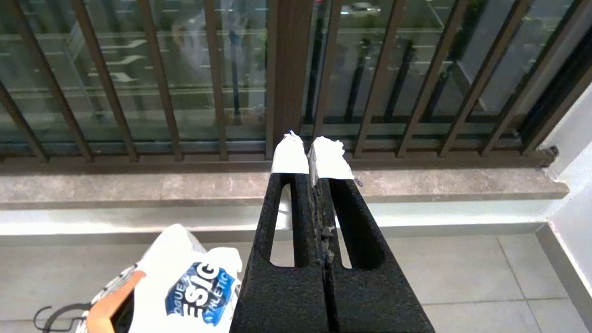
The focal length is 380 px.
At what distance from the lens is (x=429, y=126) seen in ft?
3.474

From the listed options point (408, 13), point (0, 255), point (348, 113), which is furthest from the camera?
point (0, 255)

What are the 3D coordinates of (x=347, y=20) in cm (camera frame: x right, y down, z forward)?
(10.7, -30.2, 79.3)

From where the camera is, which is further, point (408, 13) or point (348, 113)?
point (348, 113)

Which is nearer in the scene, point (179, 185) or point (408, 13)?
point (408, 13)

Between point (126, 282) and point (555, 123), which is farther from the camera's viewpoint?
point (555, 123)

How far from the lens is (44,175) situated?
1.058 m

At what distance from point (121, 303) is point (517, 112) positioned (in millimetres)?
1080

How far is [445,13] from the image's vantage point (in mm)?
797

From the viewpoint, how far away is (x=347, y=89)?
94.0cm

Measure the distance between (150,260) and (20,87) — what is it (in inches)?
20.23

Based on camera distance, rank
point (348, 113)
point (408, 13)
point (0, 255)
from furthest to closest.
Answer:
point (0, 255) → point (348, 113) → point (408, 13)

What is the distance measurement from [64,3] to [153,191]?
20.14 inches

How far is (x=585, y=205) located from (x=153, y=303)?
1203mm

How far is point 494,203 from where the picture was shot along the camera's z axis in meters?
1.202

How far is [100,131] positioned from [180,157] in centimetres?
22.2

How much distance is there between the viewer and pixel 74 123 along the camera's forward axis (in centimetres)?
95.0

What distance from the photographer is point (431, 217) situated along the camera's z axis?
1.237 metres

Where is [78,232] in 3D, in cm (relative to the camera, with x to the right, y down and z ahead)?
(-68.4, 20.6, 117.3)

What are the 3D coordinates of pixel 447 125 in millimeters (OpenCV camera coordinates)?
(409, -113, 1057)

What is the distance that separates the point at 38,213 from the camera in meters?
1.102

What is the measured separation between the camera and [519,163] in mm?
1138

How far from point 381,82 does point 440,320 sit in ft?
2.381
